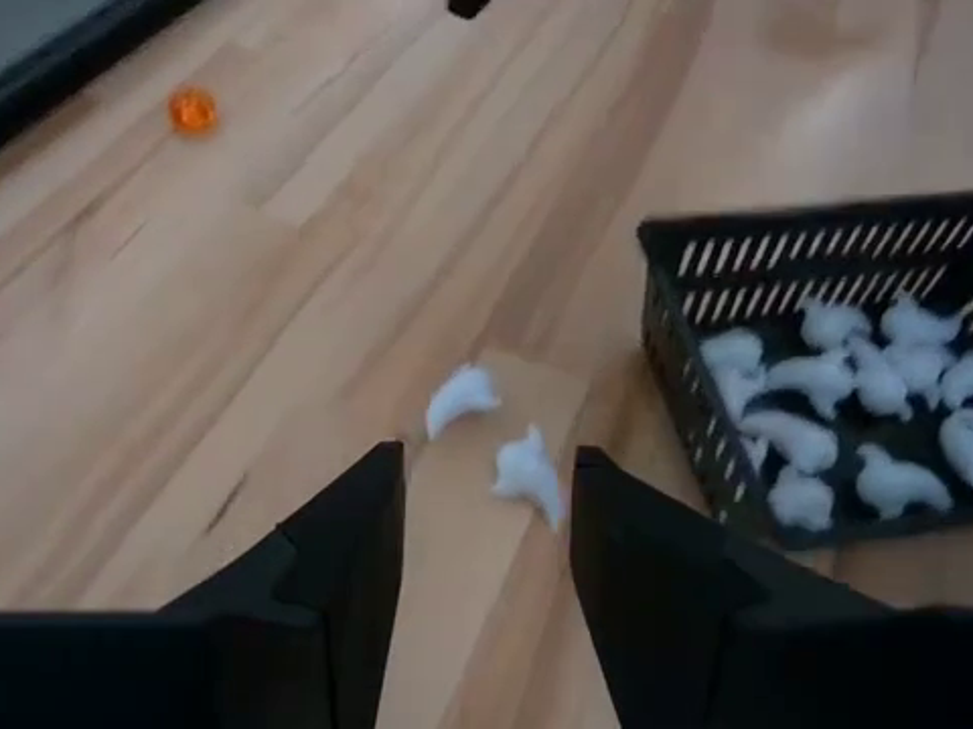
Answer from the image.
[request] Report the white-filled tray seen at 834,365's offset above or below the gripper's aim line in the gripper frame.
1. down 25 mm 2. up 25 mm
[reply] 1
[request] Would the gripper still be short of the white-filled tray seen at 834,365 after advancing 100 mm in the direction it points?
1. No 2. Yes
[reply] 2
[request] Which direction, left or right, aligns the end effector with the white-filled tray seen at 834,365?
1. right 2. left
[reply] 1
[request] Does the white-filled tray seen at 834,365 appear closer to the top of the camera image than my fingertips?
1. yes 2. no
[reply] 1
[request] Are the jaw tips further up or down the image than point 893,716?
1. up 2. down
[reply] 1
